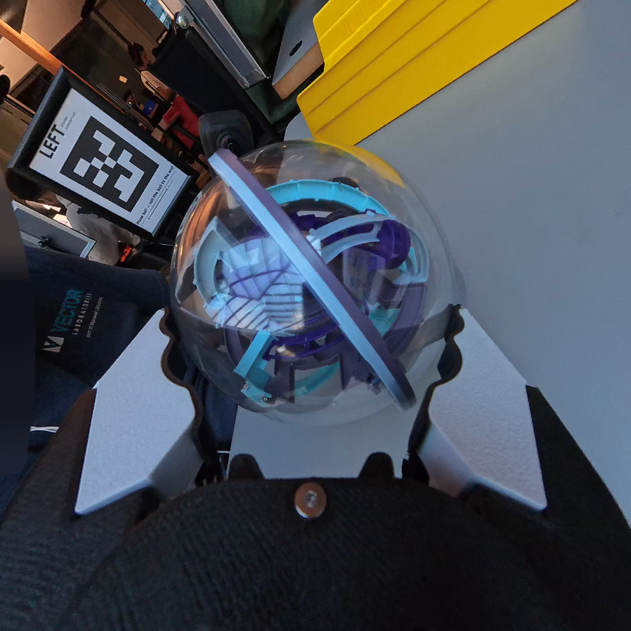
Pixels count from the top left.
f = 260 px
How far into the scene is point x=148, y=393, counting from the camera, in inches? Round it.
It's about 3 in away.
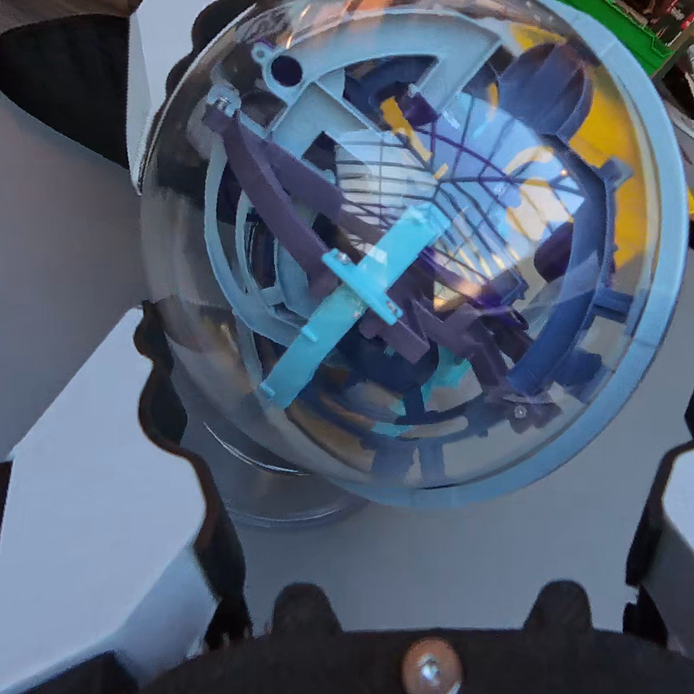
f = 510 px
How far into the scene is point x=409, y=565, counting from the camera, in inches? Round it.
It's about 8 in away.
